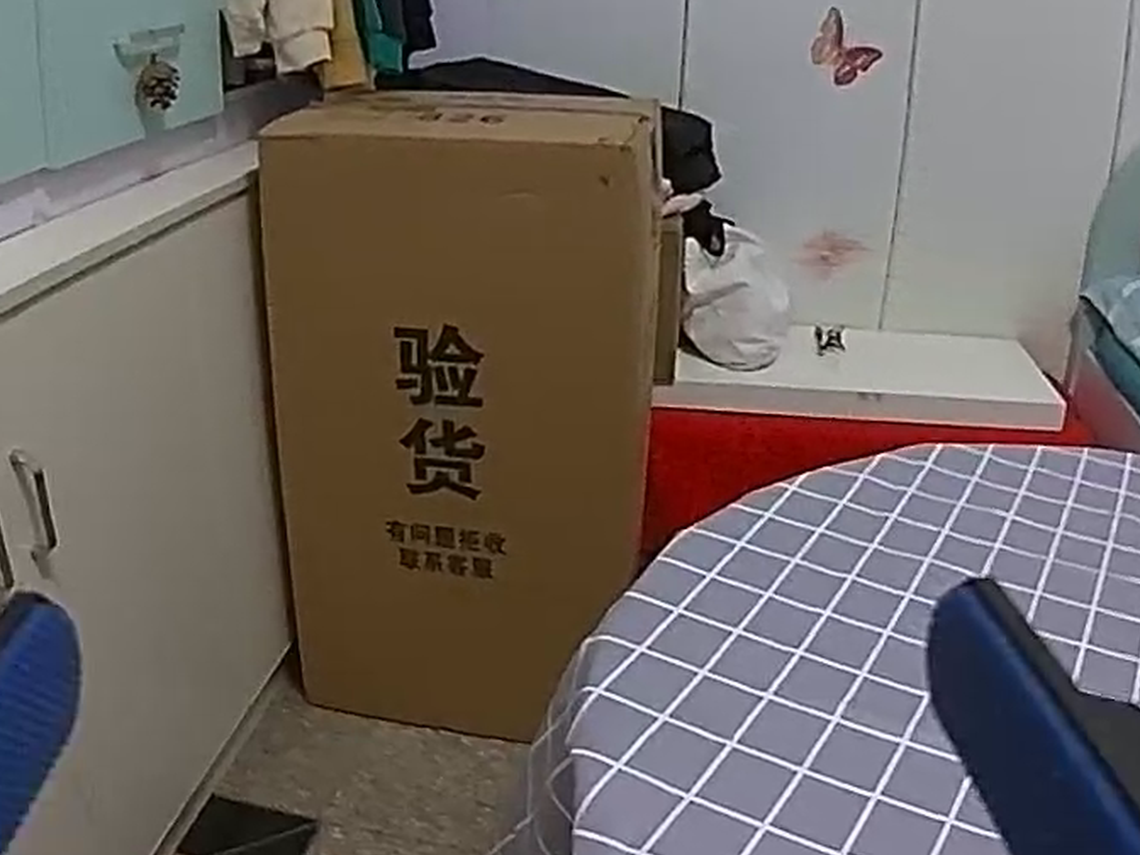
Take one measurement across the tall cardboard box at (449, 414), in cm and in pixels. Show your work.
Actual span ~ 44.8 cm
Opposite edges: (275, 417), (649, 411)
Span in the image = sqrt((649 - 275)**2 + (417 - 411)**2) = 374 px
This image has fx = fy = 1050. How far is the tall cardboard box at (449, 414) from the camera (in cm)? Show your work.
Depth = focal length * actual span / span in the image = 1050 * 44.8 / 374 = 125.8 cm
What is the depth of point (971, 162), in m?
1.637
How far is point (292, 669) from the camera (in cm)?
144.1
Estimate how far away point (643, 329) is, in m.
1.144
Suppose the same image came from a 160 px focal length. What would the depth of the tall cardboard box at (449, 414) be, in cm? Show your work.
Depth = focal length * actual span / span in the image = 160 * 44.8 / 374 = 19.2 cm
